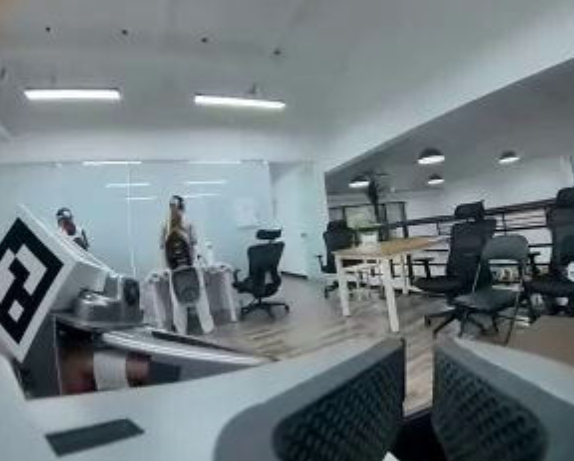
Input: For the surface at (485,316) and the surface at (212,72), which is farther from the camera? Use a full sentence.
Output: Comparing the surface at (212,72) and the surface at (485,316), the more distant object is the surface at (212,72).
Input: Depth-wise, which is further back, the surface at (160,308) or the surface at (435,96)? Use a full sentence.
Output: Between the surface at (160,308) and the surface at (435,96), the greater distance from the camera belongs to the surface at (160,308).
Input: Depth to the surface at (180,160), please. (in m) No need to be exact. Use a full sentence.
Output: The surface at (180,160) is at a depth of 4.9m.
Input: The surface at (377,8) and the surface at (349,212): which of them is farther from the lens? Use a full sentence.
Output: Of the surface at (377,8) and the surface at (349,212), the one with the larger depth is the surface at (349,212).
